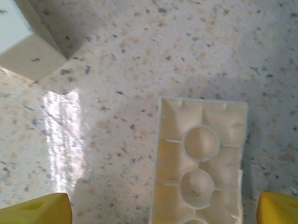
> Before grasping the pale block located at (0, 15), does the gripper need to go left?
Yes.
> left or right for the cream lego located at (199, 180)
Right.
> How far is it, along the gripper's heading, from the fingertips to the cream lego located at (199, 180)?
1.9 centimetres.
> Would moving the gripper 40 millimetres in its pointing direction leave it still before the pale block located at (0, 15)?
No.
